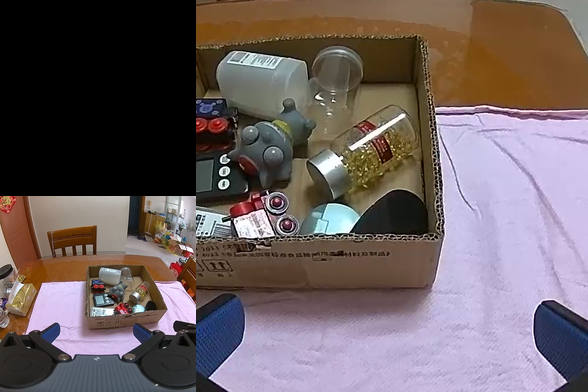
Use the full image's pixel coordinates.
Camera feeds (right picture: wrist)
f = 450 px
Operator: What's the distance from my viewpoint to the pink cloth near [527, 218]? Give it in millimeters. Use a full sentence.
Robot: The distance between the lens and the pink cloth near [527, 218] is 390mm.
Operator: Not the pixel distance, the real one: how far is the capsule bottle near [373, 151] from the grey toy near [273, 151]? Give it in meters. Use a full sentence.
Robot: From the capsule bottle near [373, 151] to the grey toy near [273, 151] it is 0.084m.
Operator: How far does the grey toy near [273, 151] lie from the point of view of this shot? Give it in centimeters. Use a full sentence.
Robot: The range from the camera to the grey toy near [273, 151] is 36.6cm.
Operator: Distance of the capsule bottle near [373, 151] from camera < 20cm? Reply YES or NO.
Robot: NO
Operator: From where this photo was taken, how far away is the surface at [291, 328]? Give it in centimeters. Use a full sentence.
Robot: From where the picture was taken, the surface at [291, 328] is about 32.8cm away.
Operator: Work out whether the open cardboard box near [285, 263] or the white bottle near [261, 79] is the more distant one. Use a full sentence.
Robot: Ranking the open cardboard box near [285, 263] and the white bottle near [261, 79] by depth, the farther comes out as the white bottle.
